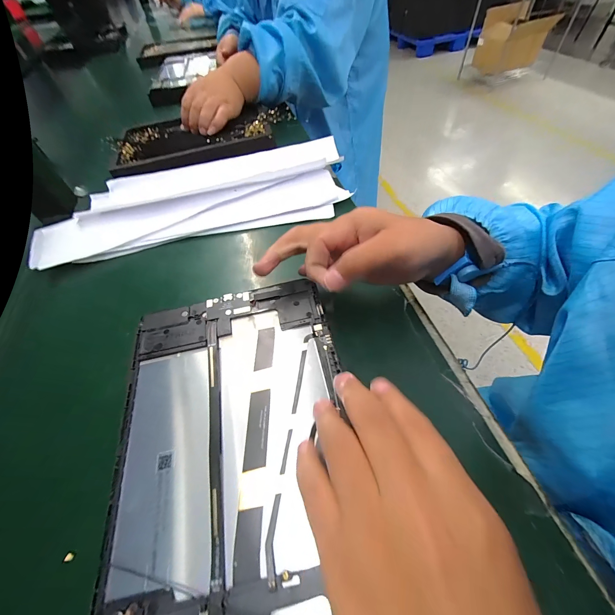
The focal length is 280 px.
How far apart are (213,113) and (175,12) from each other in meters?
1.419

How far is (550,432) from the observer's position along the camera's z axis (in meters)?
0.177

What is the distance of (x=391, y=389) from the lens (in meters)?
0.153

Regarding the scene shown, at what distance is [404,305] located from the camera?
0.251 metres

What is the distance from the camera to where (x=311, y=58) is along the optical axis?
1.444ft

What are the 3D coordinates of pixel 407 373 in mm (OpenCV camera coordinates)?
(79, 52, 220)

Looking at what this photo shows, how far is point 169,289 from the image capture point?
0.967 ft

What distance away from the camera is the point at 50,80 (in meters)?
1.551

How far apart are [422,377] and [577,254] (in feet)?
0.460

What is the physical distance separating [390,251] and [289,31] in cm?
46.9

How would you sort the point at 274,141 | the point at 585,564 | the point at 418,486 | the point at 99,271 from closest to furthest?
the point at 418,486 < the point at 585,564 < the point at 99,271 < the point at 274,141

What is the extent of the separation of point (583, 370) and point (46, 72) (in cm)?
243.4

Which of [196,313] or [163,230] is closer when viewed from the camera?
[196,313]

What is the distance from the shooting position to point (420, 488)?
9.9 cm

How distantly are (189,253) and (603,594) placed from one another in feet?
1.292

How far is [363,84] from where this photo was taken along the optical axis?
24.37 inches

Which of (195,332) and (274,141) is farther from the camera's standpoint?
(274,141)

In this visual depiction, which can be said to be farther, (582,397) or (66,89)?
(66,89)

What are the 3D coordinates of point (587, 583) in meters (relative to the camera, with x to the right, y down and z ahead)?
(0.145, 0.143, 0.145)

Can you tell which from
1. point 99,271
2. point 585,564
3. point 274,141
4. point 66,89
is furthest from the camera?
point 66,89

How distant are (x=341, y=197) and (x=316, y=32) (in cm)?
29.5

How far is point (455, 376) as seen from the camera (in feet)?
0.695

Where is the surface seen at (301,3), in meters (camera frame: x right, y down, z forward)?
(-0.009, -0.454, 0.419)
